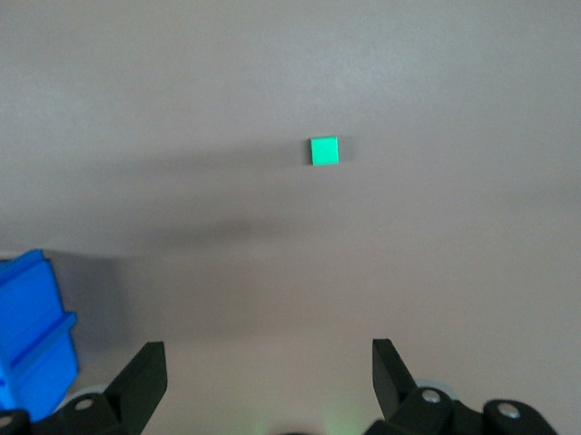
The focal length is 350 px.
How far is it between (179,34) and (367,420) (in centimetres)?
71.1

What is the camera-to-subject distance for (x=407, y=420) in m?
0.09

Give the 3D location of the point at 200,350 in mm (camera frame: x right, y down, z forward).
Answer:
(-161, 229, 610)

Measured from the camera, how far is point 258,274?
56.3 centimetres

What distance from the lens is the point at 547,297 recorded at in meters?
0.57

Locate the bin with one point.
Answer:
[32,331]

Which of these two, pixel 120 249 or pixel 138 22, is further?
pixel 120 249

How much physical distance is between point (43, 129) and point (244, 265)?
0.35m

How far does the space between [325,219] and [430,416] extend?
1.449 feet

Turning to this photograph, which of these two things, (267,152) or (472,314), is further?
(472,314)

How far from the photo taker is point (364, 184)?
516 mm

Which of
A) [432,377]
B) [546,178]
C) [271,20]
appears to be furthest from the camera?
[432,377]

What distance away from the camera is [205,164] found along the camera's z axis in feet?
1.68

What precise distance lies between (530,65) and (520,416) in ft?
1.70

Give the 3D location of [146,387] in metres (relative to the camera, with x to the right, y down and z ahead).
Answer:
(-0.054, 0.063, 0.130)

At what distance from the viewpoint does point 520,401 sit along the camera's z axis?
0.63 meters

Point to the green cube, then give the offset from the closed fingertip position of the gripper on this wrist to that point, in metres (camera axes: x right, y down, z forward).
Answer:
(324, 150), offset (0.054, -0.152, 0.311)

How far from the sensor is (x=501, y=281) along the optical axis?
561mm

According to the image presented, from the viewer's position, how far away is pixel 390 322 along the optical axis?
587mm
